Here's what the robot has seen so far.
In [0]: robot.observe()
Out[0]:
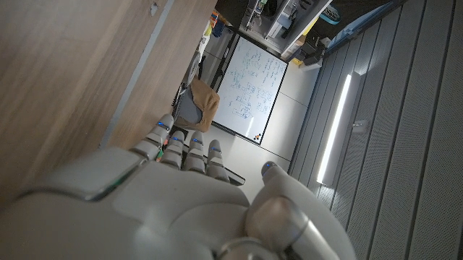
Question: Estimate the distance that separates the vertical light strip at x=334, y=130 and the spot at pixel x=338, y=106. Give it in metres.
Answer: 0.27 meters

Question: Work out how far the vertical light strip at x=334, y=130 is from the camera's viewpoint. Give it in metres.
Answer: 1.74 meters

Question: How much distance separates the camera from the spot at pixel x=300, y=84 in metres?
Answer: 2.53 meters

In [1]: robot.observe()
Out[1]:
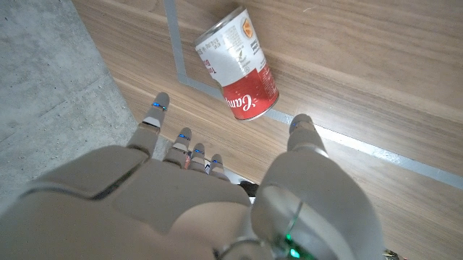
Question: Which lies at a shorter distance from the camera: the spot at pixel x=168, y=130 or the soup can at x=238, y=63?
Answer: the soup can at x=238, y=63

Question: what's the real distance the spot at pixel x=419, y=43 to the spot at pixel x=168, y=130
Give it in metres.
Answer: 0.48 meters

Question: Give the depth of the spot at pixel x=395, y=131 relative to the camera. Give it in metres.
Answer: 0.20 meters

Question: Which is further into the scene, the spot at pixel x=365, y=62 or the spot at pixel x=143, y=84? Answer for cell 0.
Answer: the spot at pixel x=365, y=62

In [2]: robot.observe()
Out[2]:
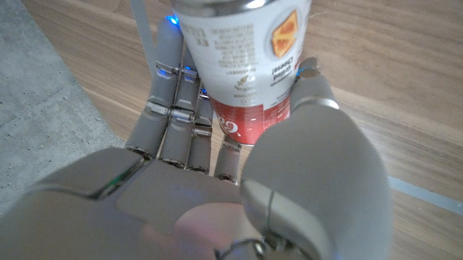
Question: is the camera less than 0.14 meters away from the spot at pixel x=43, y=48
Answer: no

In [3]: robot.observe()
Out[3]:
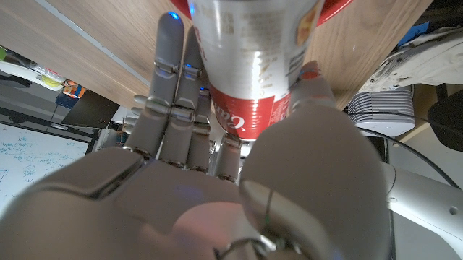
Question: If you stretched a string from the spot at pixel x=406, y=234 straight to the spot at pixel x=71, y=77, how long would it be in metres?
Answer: 2.37 meters

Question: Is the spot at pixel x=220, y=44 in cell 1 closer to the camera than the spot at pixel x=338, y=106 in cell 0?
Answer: yes

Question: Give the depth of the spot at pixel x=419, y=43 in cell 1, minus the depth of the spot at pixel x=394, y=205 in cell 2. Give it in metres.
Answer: -0.08 meters

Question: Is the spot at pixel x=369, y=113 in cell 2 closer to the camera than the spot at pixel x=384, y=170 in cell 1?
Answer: yes

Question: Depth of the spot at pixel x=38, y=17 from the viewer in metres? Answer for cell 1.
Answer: 0.27 meters

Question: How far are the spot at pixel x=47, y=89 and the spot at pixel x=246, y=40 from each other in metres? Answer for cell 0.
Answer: 2.31 meters

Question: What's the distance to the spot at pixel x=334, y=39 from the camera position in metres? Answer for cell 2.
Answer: 0.13 meters

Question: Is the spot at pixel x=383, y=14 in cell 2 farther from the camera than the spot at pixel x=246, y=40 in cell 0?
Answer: no

